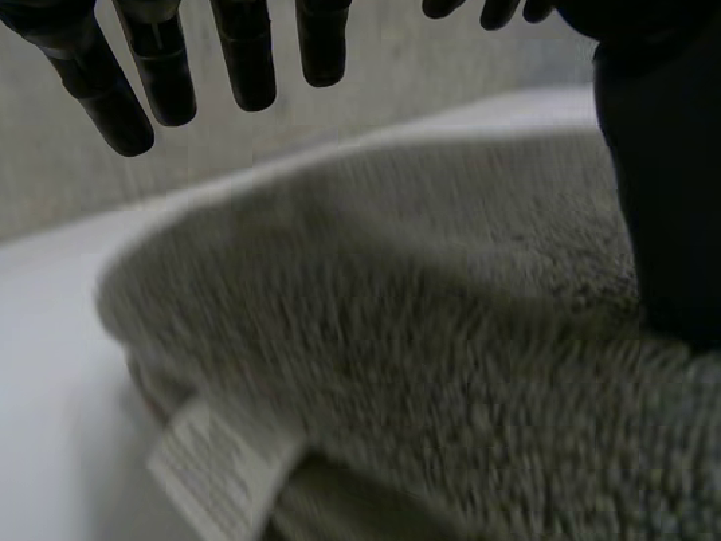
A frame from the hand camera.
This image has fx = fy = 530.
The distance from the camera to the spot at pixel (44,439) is 25 centimetres.
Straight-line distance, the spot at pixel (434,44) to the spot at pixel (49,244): 60 centimetres.
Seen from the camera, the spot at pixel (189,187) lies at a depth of 64 centimetres.
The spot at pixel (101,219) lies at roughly 57 centimetres from the camera.
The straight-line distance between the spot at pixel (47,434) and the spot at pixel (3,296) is 20 centimetres.
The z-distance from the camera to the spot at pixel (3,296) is 40 centimetres.
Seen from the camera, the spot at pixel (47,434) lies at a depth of 25 centimetres.
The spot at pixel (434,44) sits 80 centimetres from the camera.
